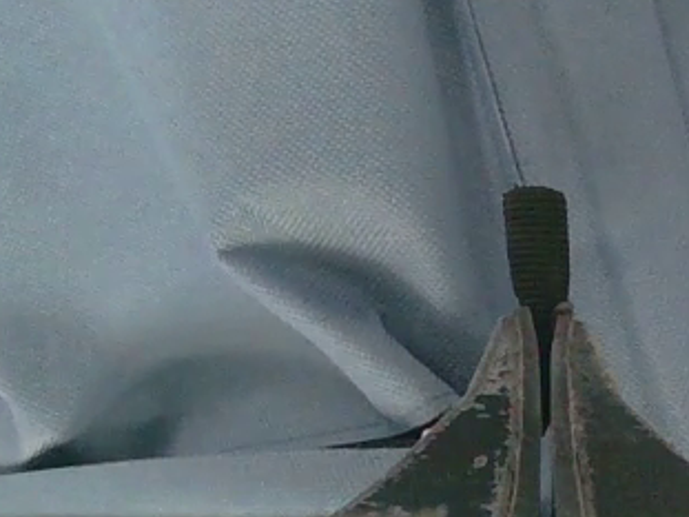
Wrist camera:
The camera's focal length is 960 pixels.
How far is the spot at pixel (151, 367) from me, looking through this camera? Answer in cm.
23.5
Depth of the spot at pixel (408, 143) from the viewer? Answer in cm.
18.2
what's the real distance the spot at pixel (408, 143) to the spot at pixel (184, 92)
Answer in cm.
4.6
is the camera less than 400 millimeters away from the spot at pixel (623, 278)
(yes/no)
yes
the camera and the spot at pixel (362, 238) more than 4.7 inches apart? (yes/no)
yes
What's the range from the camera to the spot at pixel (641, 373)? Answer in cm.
18.0
